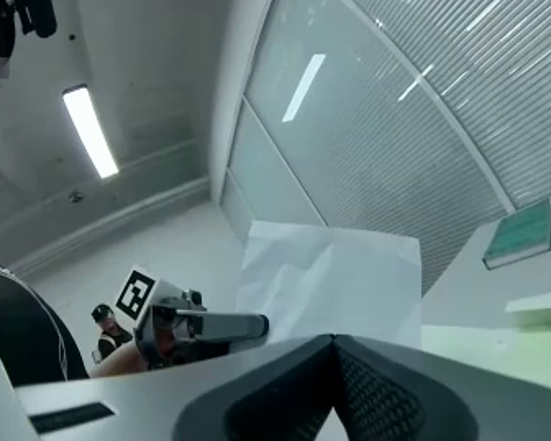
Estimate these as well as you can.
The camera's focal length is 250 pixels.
### Which one is more in the foreground, the point at [284, 72] or the point at [523, 54]?
The point at [523, 54]

### Who is nearer to the camera, the point at [351, 127] or the point at [550, 109]?
The point at [550, 109]

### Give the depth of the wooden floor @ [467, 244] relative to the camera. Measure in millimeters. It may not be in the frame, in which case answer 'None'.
None

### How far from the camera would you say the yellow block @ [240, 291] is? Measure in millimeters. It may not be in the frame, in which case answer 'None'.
None

### What's the depth to the sheet @ [325, 271]? Measure in millimeters. It may not be in the frame, in which case answer 'None'.
256 mm

